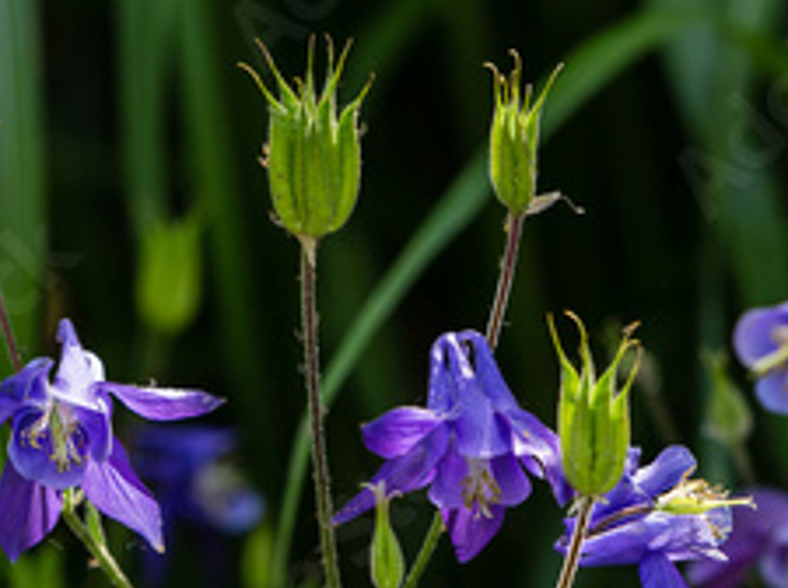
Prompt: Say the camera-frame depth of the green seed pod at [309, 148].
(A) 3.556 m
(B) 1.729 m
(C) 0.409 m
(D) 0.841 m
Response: C

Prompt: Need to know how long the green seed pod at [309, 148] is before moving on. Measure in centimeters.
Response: 2.7 cm

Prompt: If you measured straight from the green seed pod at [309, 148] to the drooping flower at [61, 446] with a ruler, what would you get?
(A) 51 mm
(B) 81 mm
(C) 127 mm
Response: A

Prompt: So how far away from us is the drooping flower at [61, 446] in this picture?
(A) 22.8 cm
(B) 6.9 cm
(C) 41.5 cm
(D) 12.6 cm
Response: C

